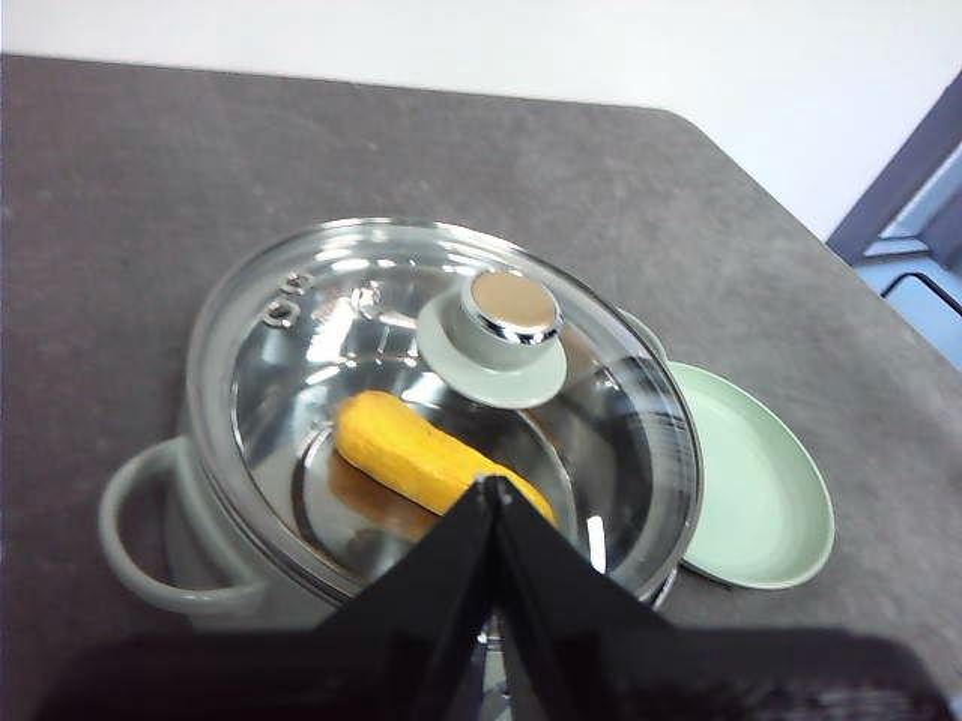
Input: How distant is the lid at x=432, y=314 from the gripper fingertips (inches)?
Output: roughly 7.0 in
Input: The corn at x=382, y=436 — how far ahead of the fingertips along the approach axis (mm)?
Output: roughly 207 mm
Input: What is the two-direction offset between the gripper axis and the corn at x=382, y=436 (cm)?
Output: left: 5.8 cm and down: 9.1 cm
